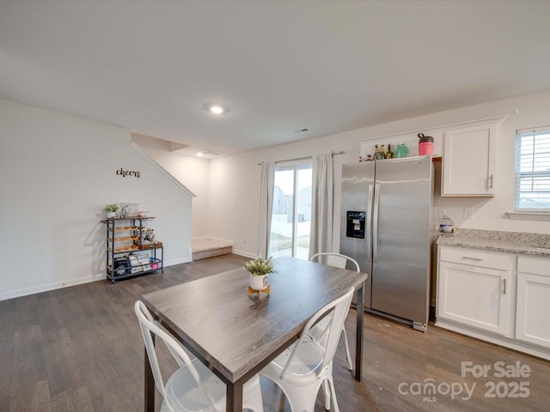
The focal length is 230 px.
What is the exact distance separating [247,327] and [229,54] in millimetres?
2027

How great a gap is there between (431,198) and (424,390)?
1780 mm

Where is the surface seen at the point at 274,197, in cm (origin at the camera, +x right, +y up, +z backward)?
(-1, 18, -487)

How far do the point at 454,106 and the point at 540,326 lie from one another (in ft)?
7.85

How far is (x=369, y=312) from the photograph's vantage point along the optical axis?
2.85 meters

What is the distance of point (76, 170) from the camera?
3420 mm

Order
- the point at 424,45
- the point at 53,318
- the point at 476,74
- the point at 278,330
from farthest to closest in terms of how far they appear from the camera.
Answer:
the point at 53,318, the point at 476,74, the point at 424,45, the point at 278,330

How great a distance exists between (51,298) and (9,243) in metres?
0.89

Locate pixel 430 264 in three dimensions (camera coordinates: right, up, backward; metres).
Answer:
(1.95, -0.74, -2.81)

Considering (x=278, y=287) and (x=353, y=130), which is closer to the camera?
(x=278, y=287)

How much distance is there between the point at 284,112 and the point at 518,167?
8.87 ft

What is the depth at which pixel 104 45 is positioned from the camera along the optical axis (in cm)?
180

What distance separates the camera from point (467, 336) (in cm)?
234

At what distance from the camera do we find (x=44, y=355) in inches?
75.4

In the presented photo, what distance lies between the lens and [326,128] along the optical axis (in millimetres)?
3625

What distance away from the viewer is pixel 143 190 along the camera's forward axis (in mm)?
4125

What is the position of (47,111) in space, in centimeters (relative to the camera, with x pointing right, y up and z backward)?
(-319, 133, -316)

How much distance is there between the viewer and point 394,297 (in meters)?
2.61

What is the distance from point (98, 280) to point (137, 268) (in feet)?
1.84

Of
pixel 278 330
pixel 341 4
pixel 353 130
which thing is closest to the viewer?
pixel 278 330

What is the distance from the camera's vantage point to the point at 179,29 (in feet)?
5.32

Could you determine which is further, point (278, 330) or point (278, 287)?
point (278, 287)

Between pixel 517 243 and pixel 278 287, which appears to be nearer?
pixel 278 287
